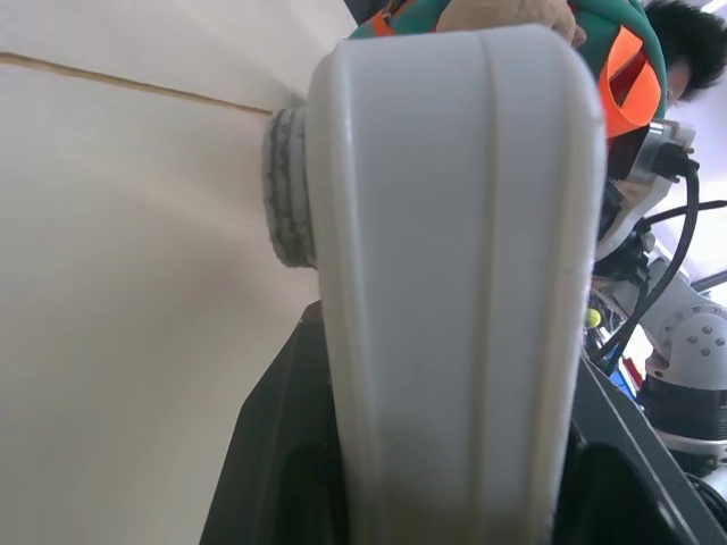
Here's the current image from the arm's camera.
- point 176,106 camera range: 23.9 cm.
- range point 278,22 to point 433,374: 39.3 cm.
- distance camera to point 360,512: 6.3 cm.
